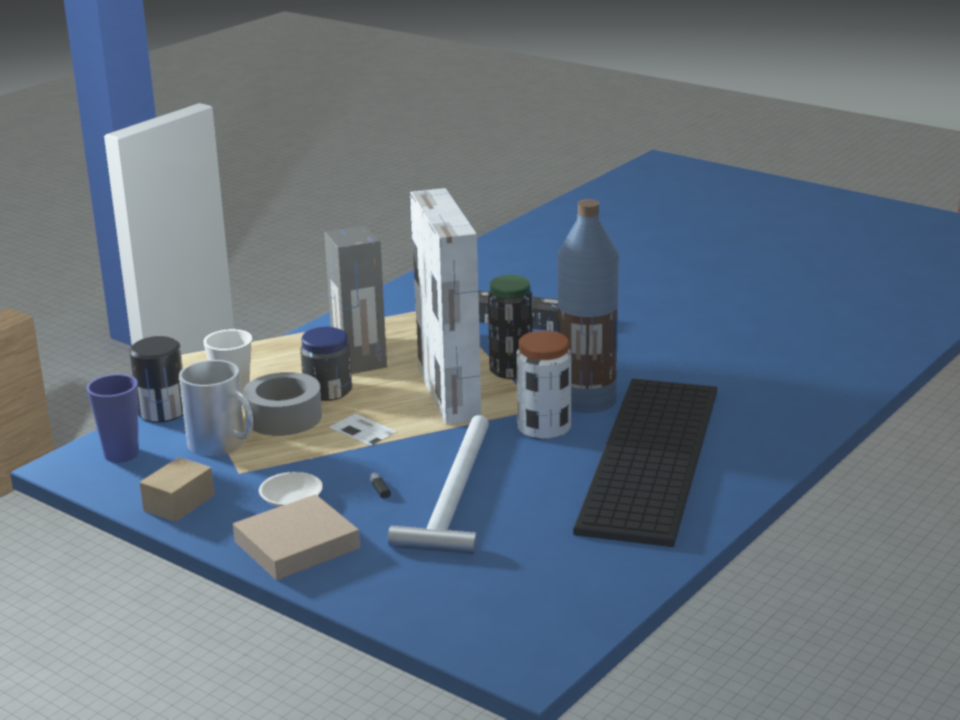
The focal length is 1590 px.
Question: How far are the keyboard located at column 648, row 464 and the box located at column 296, row 536 from each other in metres? Just the number.
Answer: 0.49

Question: How far off is the point at column 533, row 401 from the point at column 297, row 363 in metres? Just the number.
Answer: 0.45

Question: Tell me which of the point at column 297, row 363 and the keyboard located at column 648, row 464 is more distant from the lens.
Answer: point at column 297, row 363

Question: distance camera the point at column 533, row 401
Report lengths in metres. Just the number.
Answer: 2.23

Question: Is the point at column 466, row 452 nearer than 5 metres to the camera or not? Yes or no?
Answer: Yes

Question: How far from the camera would you say the box located at column 296, row 536 is in metres? Just the number.
Answer: 1.99

Question: How far is the point at column 83, row 60 from me, looking through this camera in metres? Just the number.
Answer: 4.39

